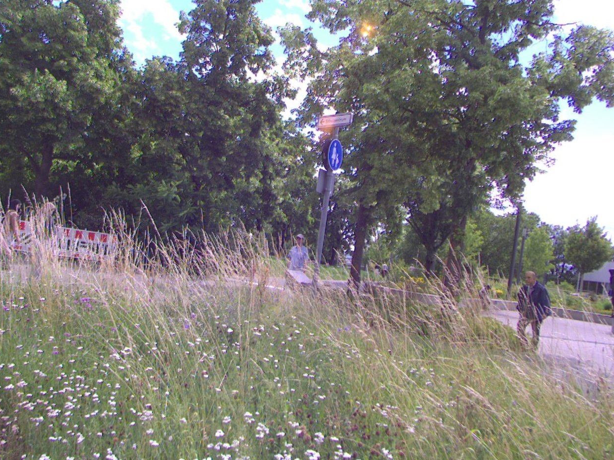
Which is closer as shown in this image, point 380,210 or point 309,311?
point 309,311

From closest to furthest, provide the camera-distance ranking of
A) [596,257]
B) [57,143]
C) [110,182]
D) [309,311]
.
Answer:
[309,311]
[57,143]
[110,182]
[596,257]

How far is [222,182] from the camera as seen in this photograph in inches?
706

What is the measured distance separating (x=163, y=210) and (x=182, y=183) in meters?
1.21

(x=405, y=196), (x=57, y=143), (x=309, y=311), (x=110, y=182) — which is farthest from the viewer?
(x=110, y=182)

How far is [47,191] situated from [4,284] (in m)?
14.8

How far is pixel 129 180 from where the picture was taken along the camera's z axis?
17.6 meters

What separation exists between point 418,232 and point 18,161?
68.5ft

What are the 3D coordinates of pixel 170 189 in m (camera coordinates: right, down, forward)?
(-4.37, -1.23, 15.25)

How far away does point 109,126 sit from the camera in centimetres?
1633

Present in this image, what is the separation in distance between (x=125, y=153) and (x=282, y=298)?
13.4 meters

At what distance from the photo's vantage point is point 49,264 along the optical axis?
442cm

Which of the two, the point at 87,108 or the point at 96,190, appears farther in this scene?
the point at 96,190

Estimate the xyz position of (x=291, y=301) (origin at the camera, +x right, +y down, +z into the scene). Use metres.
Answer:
(-0.21, 0.88, 6.15)

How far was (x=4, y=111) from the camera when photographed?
1483 cm

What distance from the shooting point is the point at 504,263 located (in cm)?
7844

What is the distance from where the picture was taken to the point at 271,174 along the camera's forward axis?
19073mm

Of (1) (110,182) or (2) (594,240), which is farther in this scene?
(2) (594,240)

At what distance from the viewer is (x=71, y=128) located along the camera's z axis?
15455 millimetres

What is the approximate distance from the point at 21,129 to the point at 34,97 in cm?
202

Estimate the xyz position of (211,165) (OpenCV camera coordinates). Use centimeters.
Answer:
(-355, -230, 1789)

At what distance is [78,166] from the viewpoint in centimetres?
1858

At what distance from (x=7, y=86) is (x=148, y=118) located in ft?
14.8
